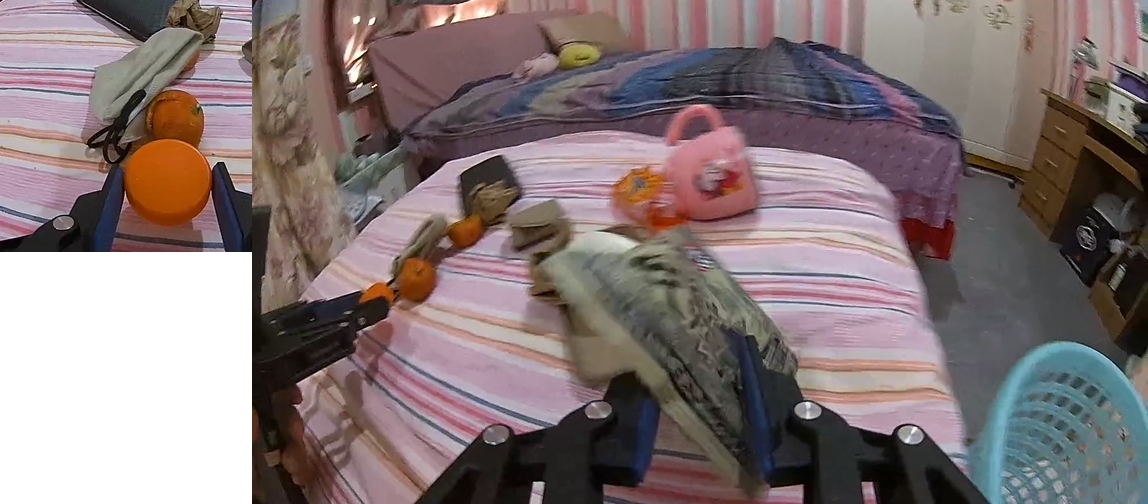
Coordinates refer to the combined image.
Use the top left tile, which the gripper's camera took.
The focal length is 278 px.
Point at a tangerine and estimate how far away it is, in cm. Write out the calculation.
Position in the image: (176, 117)
Edges: (146, 111), (204, 121)
Apparent size = √((204 - 146)² + (121 - 111)²) = 59 px
True size ≈ 3.4 cm
Depth = focal length · true size / apparent size = 278 · 3.4 / 59 = 16.0 cm
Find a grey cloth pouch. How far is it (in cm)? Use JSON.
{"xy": [140, 74], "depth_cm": 16.8}
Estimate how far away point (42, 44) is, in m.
0.260
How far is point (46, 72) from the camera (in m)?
0.228
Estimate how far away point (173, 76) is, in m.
0.165
